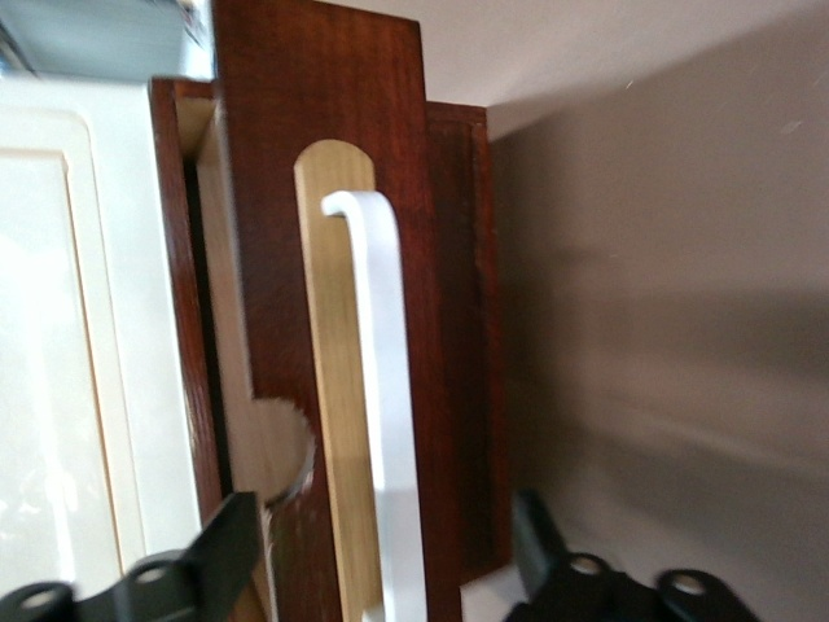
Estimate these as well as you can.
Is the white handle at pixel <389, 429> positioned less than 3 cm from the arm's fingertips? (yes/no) yes
